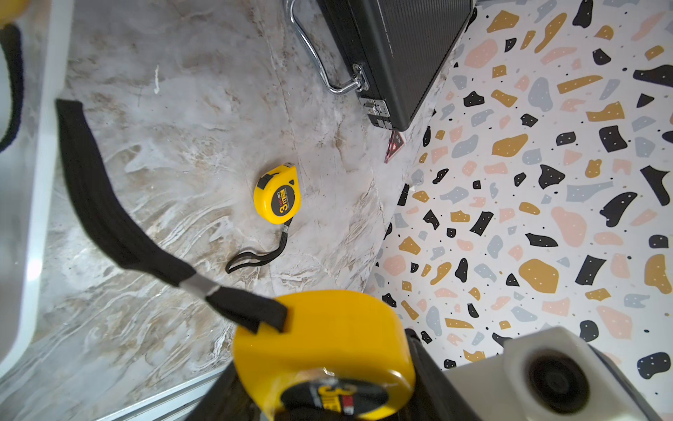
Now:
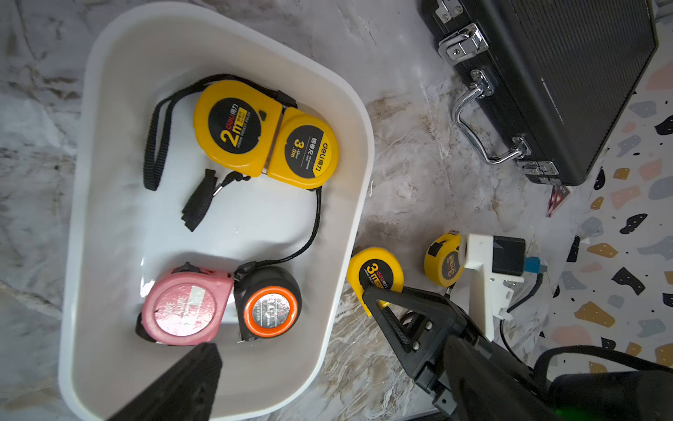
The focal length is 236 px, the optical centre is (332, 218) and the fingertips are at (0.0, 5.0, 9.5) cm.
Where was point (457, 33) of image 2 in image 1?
out of view
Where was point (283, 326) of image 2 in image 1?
out of view
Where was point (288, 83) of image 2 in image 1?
out of view
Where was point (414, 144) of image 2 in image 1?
[229, 31]
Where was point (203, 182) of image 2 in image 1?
out of view
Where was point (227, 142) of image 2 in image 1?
out of view
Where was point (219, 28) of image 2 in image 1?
out of view
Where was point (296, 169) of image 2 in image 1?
out of view
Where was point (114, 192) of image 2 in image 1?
out of view
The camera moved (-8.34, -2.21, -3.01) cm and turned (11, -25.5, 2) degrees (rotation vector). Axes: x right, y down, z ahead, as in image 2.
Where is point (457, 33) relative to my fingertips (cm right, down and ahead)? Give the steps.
Match in image 1: out of view, so can't triangulate
Estimated depth ~ 21.5 cm
Right of the camera ~ 11.4 cm
Down from the camera ~ -15.8 cm
From the fingertips = (right, down, depth) - fingertips = (11.4, -15.8, 21.5) - (0.0, 5.0, 9.5) = (11.4, -20.8, 12.0) cm
Would closing now pinch that exact spot? no
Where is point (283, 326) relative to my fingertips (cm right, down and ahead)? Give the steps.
Match in image 1: out of view, so can't triangulate
Estimated depth ~ 20.8 cm
Right of the camera ~ -4.4 cm
Down from the camera ~ 8.8 cm
From the fingertips = (right, down, depth) - fingertips = (-4.4, 8.8, 20.8) - (0.0, 5.0, 9.5) = (-4.4, 3.8, 11.3) cm
Would closing now pinch that exact spot? no
